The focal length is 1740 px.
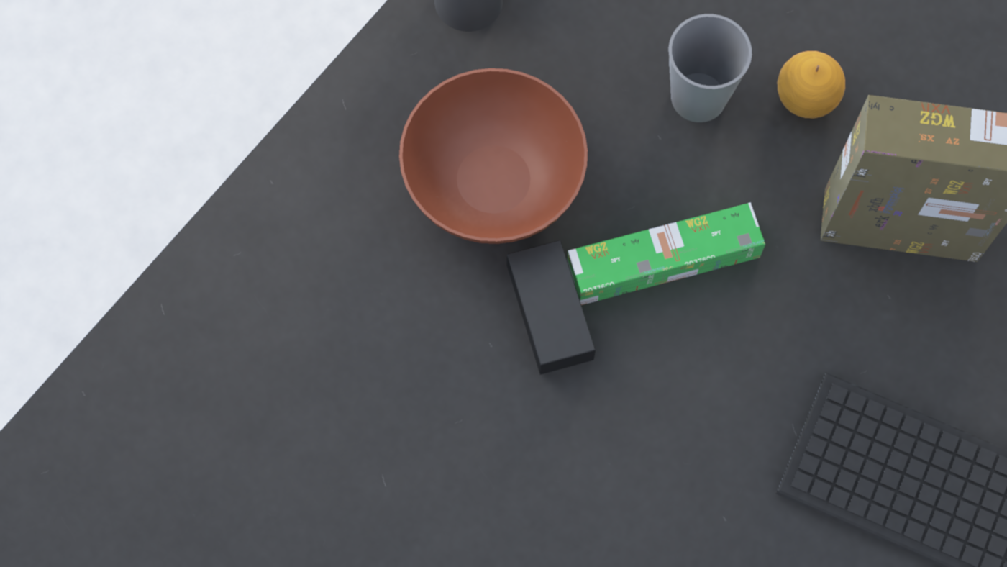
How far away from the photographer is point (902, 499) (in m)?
1.648

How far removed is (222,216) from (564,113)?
36.2 centimetres

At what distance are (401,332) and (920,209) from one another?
1.691 ft

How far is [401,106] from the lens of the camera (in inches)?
70.91

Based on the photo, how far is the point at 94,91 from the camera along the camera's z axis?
2.851 m

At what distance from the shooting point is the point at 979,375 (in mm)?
1706

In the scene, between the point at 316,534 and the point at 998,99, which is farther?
the point at 998,99

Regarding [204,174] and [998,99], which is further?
[204,174]

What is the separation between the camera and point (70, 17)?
2.896 m

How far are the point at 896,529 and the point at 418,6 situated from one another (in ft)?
2.385

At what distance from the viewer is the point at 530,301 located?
1.693 meters

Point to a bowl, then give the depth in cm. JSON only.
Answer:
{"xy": [493, 155], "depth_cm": 177.8}

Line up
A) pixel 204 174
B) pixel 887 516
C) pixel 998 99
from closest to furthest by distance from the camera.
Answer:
pixel 887 516 < pixel 998 99 < pixel 204 174

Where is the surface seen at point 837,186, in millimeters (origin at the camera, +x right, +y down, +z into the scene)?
(323, -94, 1681)

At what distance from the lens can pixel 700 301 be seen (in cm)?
173.1

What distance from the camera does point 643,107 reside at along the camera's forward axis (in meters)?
1.801

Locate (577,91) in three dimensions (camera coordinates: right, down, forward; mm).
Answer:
(77, -199, 1807)

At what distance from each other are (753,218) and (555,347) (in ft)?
0.780
